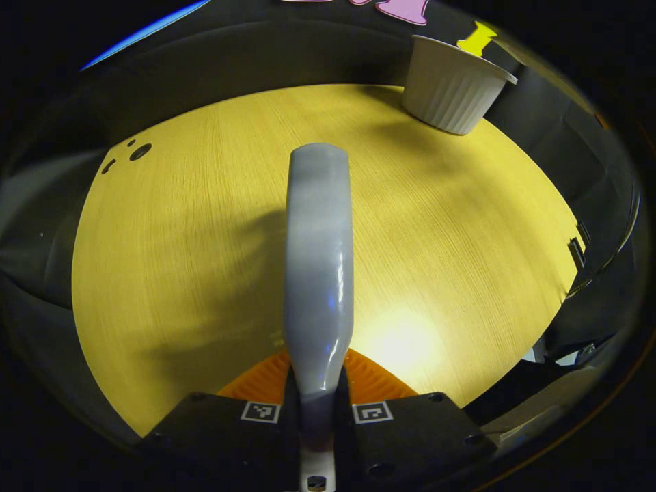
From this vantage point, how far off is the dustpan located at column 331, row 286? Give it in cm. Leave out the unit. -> not in frame
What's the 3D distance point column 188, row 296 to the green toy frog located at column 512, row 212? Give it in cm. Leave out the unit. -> green toy frog not found
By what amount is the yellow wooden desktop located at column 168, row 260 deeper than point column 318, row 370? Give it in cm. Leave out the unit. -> 8.1
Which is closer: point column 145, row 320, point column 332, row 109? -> point column 145, row 320
